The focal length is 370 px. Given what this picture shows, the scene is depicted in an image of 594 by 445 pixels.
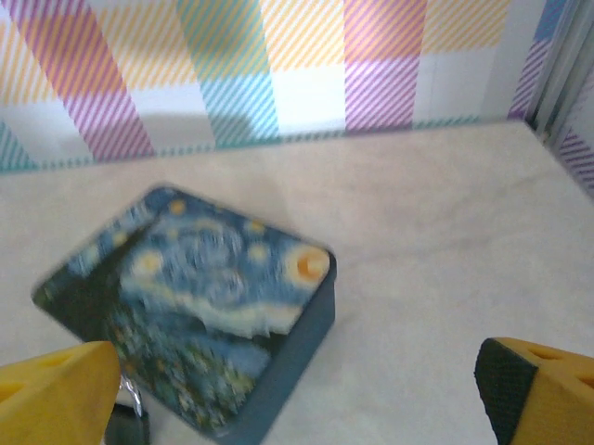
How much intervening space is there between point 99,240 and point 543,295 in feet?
1.131

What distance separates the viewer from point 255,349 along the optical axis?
0.656ft

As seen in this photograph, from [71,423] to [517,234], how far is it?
1.169 ft

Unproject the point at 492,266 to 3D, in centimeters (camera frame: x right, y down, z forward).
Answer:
(16.9, 3.6, 30.7)

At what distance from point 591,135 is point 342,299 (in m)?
0.362

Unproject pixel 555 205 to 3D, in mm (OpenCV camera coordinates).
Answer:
(252, -18, 346)

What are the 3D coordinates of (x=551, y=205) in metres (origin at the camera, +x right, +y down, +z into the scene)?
(0.249, -0.018, 0.347)

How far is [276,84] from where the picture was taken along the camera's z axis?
0.439 metres

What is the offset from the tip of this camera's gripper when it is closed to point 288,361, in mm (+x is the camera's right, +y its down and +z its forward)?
(-4, 46, 121)

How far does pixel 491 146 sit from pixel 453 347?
10.30 inches

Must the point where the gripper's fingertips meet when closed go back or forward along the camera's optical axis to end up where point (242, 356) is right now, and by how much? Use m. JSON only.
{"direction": "forward", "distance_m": 0.105}

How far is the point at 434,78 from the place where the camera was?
0.440 metres

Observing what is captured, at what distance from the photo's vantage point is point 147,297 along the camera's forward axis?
231 mm

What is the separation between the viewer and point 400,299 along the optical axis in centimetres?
29.5

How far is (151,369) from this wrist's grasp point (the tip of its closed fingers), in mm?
139

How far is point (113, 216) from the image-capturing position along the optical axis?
0.402 meters

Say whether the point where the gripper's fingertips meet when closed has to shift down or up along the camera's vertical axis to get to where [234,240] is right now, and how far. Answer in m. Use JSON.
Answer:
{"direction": "up", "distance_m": 0.023}

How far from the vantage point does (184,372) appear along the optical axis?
195mm

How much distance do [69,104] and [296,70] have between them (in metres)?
0.283

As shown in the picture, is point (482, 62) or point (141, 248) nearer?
point (141, 248)

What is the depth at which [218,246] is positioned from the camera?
0.254 m

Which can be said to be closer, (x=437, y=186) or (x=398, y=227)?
(x=398, y=227)

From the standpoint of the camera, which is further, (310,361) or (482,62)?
(482,62)

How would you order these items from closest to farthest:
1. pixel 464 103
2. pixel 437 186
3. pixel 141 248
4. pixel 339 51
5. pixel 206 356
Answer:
pixel 206 356
pixel 141 248
pixel 437 186
pixel 339 51
pixel 464 103

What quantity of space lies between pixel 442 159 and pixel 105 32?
39.6cm

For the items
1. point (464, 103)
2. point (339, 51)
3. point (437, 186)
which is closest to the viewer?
point (437, 186)

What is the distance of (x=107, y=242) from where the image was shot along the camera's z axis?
0.268 meters
